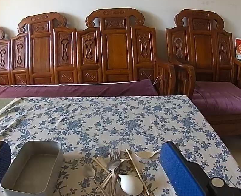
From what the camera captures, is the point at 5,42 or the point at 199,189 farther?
the point at 5,42

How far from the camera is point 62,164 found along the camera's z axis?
1.629ft

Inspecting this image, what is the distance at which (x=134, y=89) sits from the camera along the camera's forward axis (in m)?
1.382

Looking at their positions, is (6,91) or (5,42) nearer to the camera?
(6,91)

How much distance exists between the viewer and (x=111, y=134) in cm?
65.5

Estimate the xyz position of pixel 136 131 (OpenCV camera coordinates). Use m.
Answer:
(0.062, 0.123, 0.673)

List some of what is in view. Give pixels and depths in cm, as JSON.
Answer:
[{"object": "tin", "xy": [33, 171], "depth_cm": 45.2}, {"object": "cutlery", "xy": [130, 185], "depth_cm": 40.7}]

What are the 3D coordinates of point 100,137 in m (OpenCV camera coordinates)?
(-0.066, 0.140, 0.636)

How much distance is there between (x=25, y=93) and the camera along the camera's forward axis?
136.1 centimetres

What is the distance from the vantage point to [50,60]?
5.196ft

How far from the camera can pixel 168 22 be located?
1556mm

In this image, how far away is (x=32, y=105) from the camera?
2.849ft

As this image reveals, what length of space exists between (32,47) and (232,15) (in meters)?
2.049

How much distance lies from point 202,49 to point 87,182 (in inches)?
60.49

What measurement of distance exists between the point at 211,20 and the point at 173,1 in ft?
1.345

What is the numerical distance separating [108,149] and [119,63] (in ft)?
3.629

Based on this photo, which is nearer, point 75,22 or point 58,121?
point 58,121

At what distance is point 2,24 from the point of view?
1.542 metres
